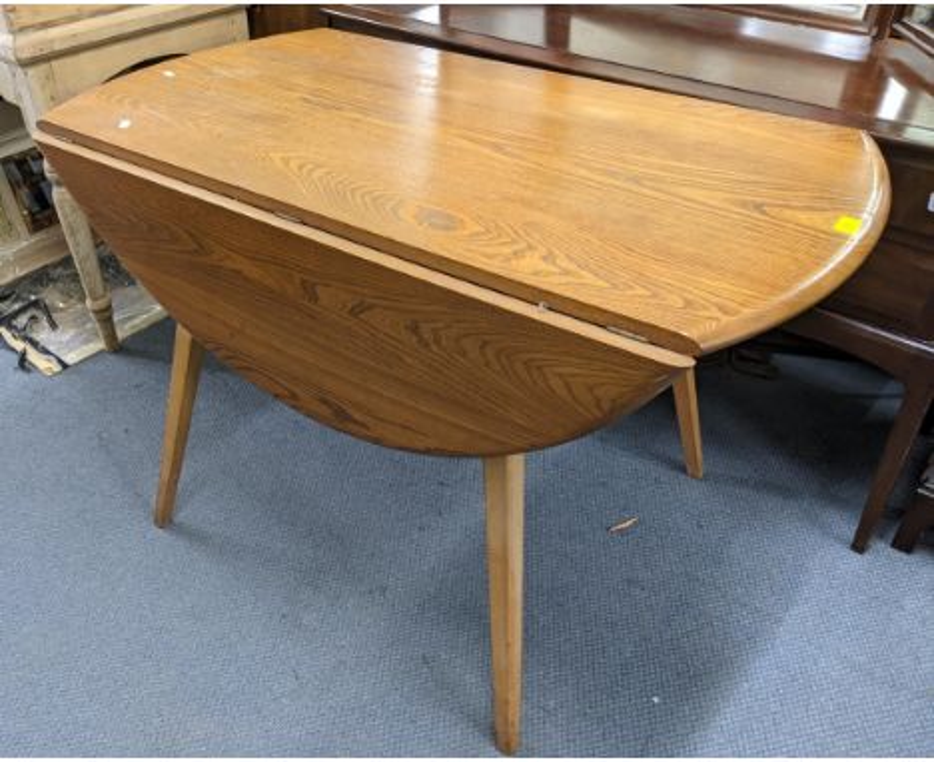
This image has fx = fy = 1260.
<question>How far from the camera would you say the drop-leaf table at pixel x=456, y=246 is (m)? A rough figure will do. Use a full sentence.</question>
<answer>Relative to the camera, the drop-leaf table at pixel x=456, y=246 sits at a depth of 1.6 m.</answer>
<question>Distance from camera: which is greater, the white turned leg at pixel x=84, y=260 or the spot at x=290, y=318? Use a full sentence.</question>
<answer>Of the white turned leg at pixel x=84, y=260 and the spot at x=290, y=318, the camera is farther from the white turned leg at pixel x=84, y=260.</answer>
<question>What depth would a depth sensor at the camera report for the spot at x=731, y=575 (m)? A rough figure will do. Use a full sentence.</question>
<answer>From the lens, the spot at x=731, y=575 is about 2.2 m away.</answer>
<question>how about the spot at x=236, y=286, is it farther than 3 m from the camera</question>
<answer>no</answer>
